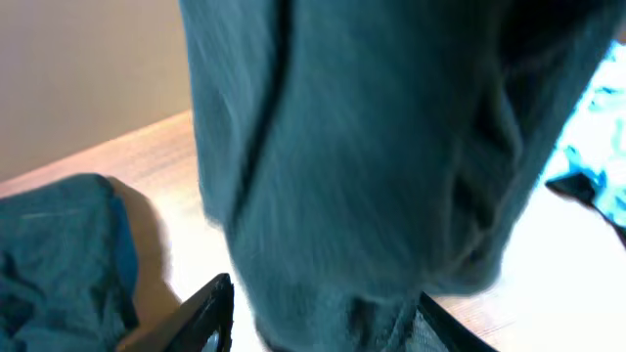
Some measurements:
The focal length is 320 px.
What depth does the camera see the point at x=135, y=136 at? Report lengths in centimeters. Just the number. 57.1
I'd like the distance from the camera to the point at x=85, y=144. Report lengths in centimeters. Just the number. 56.1
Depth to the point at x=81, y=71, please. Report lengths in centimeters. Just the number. 44.3
